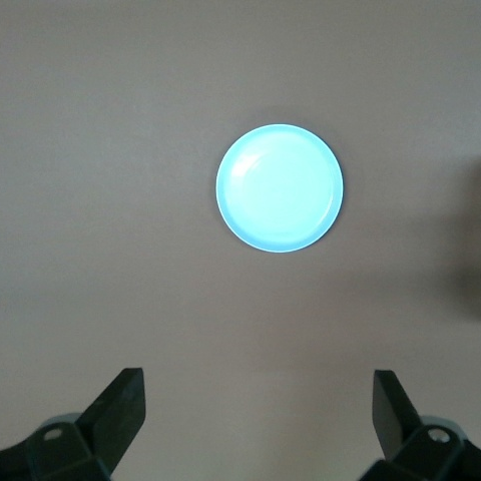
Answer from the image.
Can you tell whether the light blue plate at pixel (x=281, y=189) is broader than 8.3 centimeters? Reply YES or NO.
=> YES
